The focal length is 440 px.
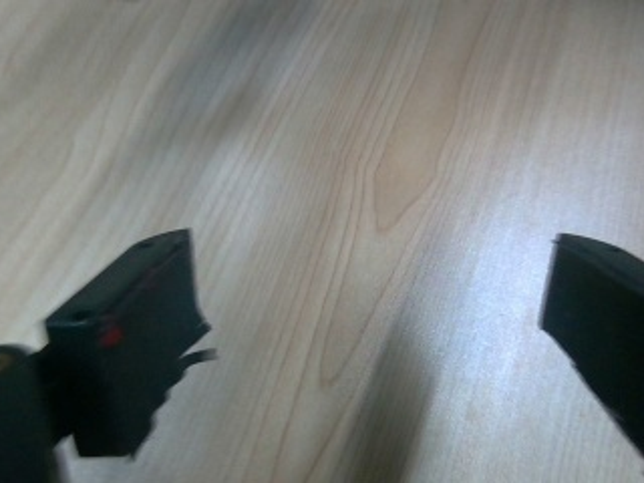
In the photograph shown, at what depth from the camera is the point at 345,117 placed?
0.18 meters

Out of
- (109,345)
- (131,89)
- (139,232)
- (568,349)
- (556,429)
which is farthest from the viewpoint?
(131,89)

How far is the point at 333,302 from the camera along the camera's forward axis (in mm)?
155

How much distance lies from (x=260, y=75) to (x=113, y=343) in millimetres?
153

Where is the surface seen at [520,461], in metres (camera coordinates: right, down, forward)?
(0.063, 0.070, 0.137)

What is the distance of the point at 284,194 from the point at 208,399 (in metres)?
0.08

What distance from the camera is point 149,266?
8.1 cm

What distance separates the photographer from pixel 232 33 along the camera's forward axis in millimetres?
200

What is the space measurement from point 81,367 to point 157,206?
113 mm

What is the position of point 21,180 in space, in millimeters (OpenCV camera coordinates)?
(-120, -24, 175)

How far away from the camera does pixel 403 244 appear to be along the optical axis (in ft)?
0.53

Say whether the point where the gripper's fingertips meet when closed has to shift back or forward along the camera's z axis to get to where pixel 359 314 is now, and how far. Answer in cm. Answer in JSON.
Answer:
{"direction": "forward", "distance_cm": 4.0}

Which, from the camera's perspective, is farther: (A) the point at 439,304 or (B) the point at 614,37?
(B) the point at 614,37

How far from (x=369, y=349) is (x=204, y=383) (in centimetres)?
5.7

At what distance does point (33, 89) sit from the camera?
190 millimetres

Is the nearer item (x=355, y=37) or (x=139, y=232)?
(x=139, y=232)

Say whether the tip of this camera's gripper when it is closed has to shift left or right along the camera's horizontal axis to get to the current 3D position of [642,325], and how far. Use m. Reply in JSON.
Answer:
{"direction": "right", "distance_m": 0.039}

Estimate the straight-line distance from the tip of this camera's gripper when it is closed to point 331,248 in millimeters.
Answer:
50

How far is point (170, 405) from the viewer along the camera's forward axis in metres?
0.14

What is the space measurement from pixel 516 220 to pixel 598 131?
5.8cm

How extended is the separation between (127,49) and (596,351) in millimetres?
211

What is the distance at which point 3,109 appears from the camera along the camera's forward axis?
0.19 metres

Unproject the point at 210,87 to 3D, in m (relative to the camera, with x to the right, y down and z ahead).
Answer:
(-0.048, -0.067, 0.190)

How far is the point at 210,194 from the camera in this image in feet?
0.56

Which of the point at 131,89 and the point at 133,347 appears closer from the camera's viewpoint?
the point at 133,347

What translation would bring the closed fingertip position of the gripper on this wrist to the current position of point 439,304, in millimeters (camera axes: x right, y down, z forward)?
(30, 15, 41)

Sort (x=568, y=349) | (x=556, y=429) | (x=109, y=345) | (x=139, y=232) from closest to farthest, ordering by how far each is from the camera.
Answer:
(x=109, y=345), (x=568, y=349), (x=556, y=429), (x=139, y=232)
